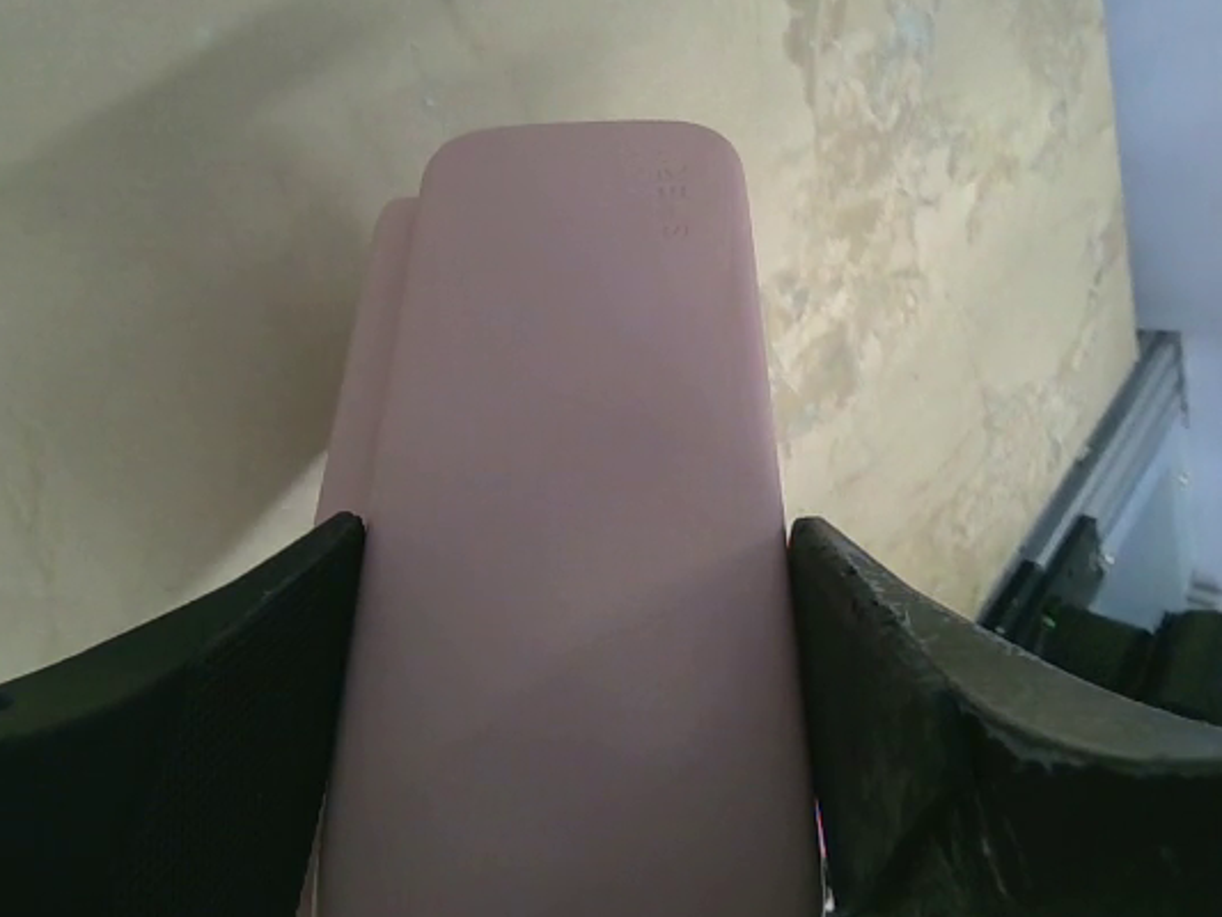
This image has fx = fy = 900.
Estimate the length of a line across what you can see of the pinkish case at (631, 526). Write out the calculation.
Actual size: about 6.5 cm
Endpoints: (370, 526), (782, 526)
Size in the image = 782 - 370 = 412 px
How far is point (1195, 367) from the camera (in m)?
0.725
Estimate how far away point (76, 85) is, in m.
0.197
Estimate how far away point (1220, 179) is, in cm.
61.8
